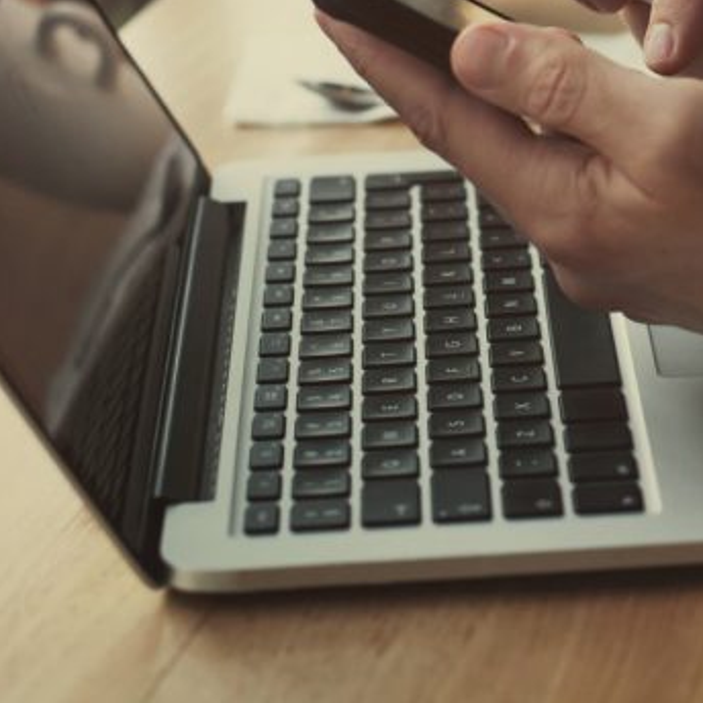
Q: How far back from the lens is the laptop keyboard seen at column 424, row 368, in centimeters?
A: Its depth is about 111.6 cm.
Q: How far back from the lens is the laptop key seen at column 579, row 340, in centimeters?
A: Its depth is about 114.3 cm.
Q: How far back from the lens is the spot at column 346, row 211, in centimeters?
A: Its depth is about 125.7 cm.
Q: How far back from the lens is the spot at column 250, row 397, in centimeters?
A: Its depth is about 109.8 cm.
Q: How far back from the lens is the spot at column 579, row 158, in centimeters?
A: Its depth is about 107.6 cm.
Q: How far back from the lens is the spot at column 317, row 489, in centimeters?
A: Its depth is about 104.5 cm.
